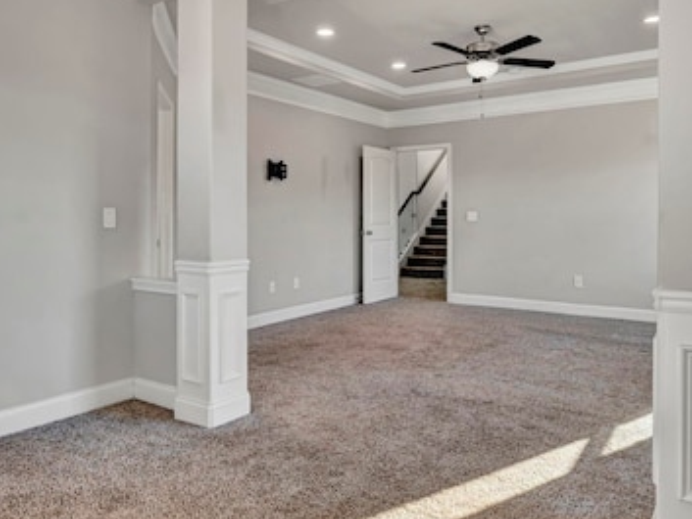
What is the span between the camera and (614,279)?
6.65m

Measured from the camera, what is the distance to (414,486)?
2.63m

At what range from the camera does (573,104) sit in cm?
672

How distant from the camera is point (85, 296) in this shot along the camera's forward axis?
3.59 metres

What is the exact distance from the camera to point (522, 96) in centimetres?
698

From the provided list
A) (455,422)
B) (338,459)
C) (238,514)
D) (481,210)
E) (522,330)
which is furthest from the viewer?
(481,210)

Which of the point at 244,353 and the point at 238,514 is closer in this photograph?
the point at 238,514

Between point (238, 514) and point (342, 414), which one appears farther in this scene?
point (342, 414)

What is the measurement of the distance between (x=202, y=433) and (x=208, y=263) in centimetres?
91

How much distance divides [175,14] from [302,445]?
9.77 feet

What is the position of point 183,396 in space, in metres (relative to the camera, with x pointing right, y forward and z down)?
(-0.93, 3.46, 0.77)

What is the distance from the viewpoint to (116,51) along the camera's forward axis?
364 centimetres

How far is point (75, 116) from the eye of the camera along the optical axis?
3454 mm

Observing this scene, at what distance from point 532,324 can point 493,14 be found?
331cm

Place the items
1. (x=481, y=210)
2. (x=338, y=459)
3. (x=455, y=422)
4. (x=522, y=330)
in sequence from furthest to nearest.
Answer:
(x=481, y=210) > (x=522, y=330) > (x=455, y=422) > (x=338, y=459)

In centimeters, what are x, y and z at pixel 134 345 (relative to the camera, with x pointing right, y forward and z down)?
(-135, 385, 54)

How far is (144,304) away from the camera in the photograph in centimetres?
380

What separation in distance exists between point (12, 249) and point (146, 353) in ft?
3.34

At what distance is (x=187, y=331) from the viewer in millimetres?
3440

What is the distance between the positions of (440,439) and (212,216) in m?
1.72

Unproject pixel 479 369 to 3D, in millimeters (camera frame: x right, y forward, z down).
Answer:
(1021, 4562, 826)

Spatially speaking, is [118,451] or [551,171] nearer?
[118,451]

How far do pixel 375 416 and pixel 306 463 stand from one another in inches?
29.5
